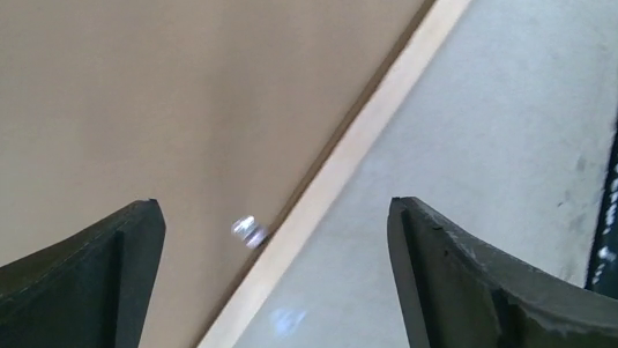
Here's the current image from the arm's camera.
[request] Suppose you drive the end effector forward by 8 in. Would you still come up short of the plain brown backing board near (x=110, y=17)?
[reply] no
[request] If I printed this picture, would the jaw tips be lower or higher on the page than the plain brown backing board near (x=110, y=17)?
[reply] lower
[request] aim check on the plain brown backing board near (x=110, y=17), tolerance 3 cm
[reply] no
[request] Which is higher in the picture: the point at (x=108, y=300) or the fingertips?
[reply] the fingertips
